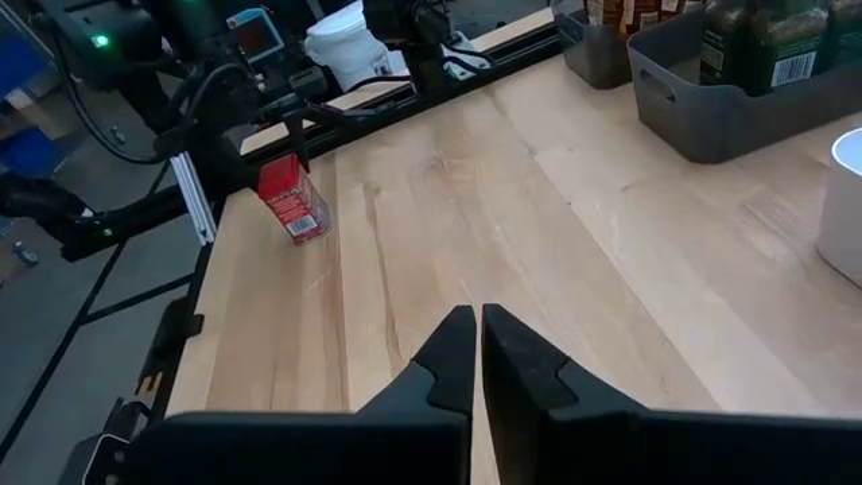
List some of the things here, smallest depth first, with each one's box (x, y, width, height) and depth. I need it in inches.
brown bottle: [743, 0, 85, 96]; 13.9 in
gray plastic bin: [628, 9, 234, 154]; 14.3 in
brown bottle: [700, 0, 53, 85]; 15.4 in
gray plastic bin: [552, 0, 80, 89]; 20.1 in

